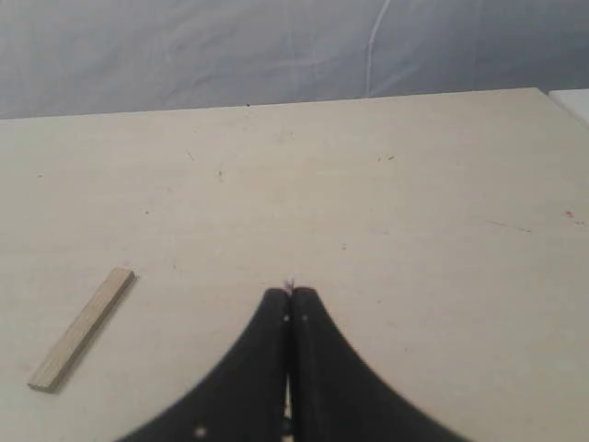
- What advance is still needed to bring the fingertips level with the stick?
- About 18.9 cm
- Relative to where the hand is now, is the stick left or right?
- Left
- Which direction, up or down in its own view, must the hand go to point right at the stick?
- Down
